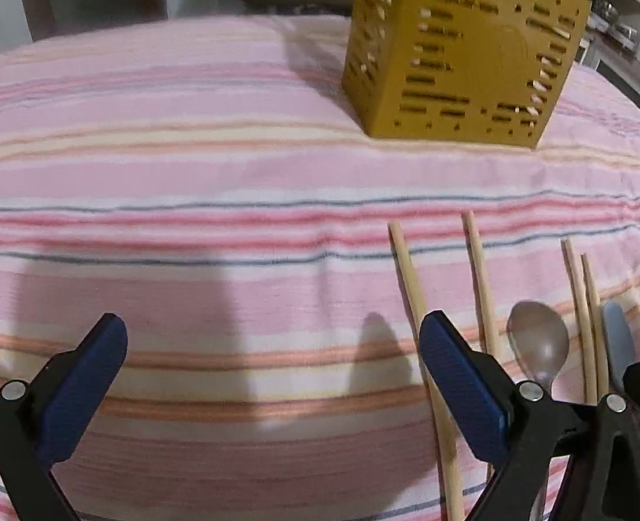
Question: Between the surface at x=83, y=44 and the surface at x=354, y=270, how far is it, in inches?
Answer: They're about 13.0 in apart.

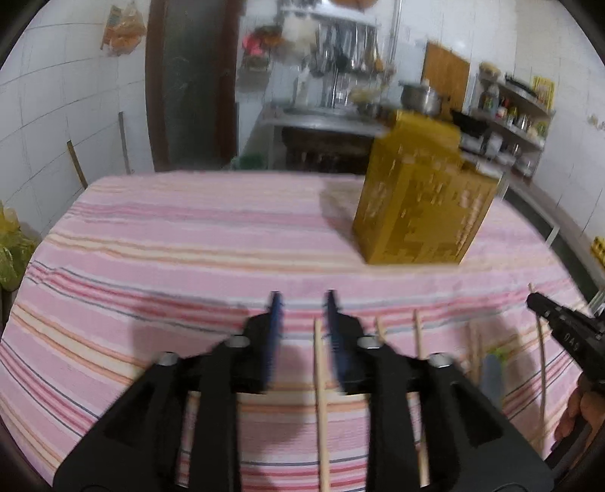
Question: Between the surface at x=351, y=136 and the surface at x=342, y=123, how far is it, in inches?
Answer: They're about 4.1 in apart.

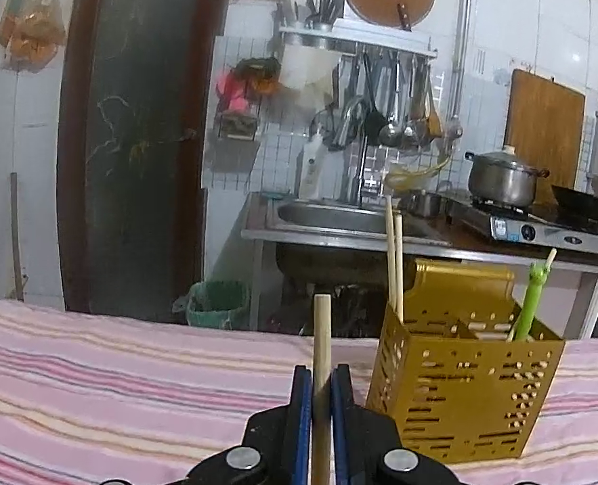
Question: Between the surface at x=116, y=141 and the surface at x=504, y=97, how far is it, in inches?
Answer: They're about 62.8 in apart.

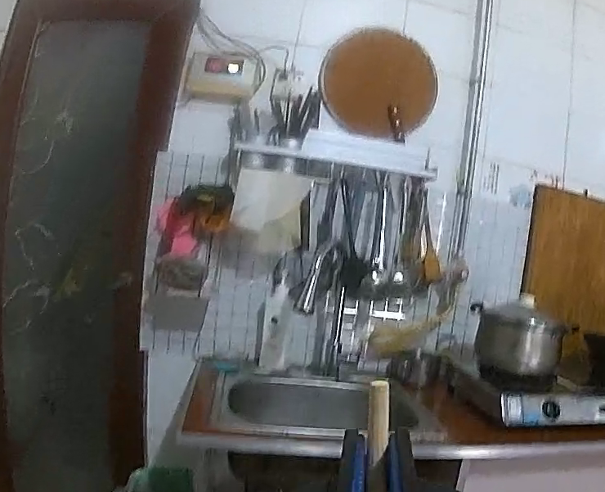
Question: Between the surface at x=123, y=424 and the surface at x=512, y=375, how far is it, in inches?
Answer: They're about 46.6 in apart.

